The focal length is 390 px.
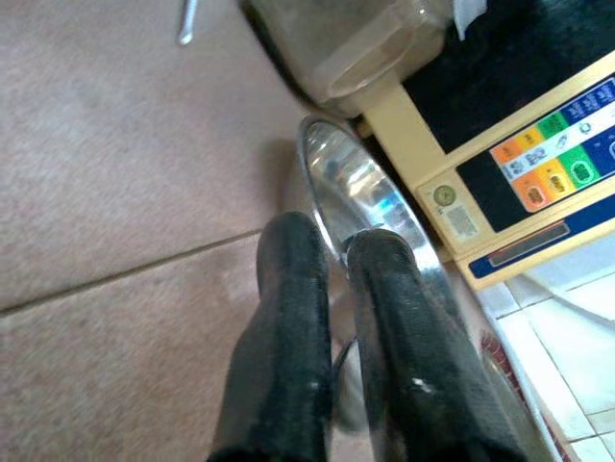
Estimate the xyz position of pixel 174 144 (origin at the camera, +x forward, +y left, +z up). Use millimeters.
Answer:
(147, 51, 32)

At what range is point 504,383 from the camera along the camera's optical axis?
0.457 meters

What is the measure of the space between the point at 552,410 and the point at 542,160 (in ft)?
1.291

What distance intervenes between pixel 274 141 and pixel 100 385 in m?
0.163

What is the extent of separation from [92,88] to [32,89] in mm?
21

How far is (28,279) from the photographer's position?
0.274ft

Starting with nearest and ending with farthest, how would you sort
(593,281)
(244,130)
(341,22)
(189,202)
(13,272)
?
(13,272) < (189,202) < (244,130) < (341,22) < (593,281)

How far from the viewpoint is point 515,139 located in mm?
332

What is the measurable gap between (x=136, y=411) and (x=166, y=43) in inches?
6.31

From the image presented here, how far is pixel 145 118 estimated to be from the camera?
0.462 ft

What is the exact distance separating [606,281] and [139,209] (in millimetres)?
562

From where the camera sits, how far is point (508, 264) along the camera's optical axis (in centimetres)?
36.0

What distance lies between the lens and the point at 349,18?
0.263 meters

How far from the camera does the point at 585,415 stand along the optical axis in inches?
20.32

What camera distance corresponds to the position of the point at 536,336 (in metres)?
0.517

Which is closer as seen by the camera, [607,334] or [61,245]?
[61,245]

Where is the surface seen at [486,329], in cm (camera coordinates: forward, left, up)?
(44.7, -20.8, -11.6)

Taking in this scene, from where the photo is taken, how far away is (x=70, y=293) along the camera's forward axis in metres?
0.089

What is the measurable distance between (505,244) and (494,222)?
2.4cm

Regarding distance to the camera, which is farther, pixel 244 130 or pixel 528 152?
pixel 528 152

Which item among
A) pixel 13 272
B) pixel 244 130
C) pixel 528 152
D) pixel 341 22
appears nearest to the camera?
pixel 13 272

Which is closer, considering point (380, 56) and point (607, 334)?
point (380, 56)

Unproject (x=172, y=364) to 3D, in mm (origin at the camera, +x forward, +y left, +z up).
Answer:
(101, 35, -35)
